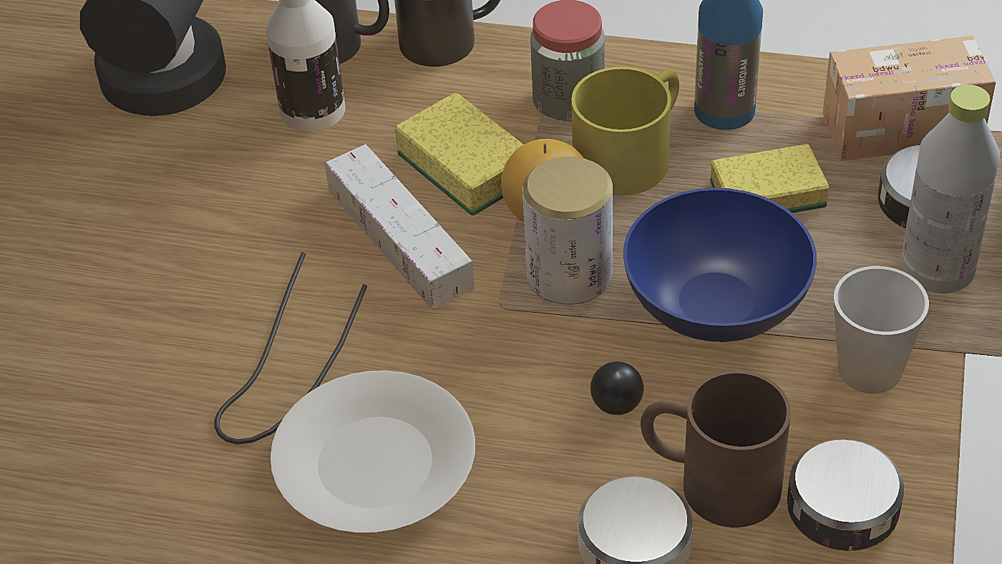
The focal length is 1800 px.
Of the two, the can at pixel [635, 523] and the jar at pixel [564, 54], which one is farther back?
The jar
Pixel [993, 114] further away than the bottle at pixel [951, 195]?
Yep
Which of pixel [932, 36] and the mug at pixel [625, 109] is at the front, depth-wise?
The mug at pixel [625, 109]
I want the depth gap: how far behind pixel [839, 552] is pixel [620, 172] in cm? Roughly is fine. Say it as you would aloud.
Twenty-five centimetres
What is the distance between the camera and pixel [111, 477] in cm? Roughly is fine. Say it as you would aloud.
One hundred forty-three centimetres
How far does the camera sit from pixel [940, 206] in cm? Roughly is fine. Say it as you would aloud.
One hundred forty-six centimetres
